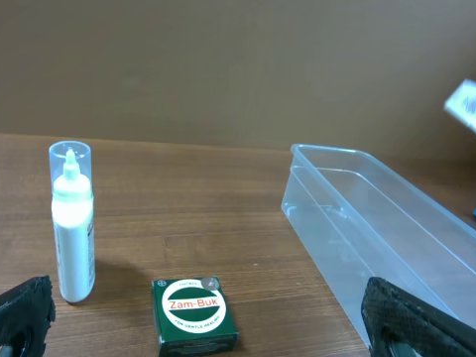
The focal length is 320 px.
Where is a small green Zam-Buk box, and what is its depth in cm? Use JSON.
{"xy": [196, 332], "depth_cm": 25.5}
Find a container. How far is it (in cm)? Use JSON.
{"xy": [395, 234], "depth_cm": 41.8}
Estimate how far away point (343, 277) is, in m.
0.337
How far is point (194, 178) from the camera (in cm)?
52.5
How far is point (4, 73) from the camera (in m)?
0.494
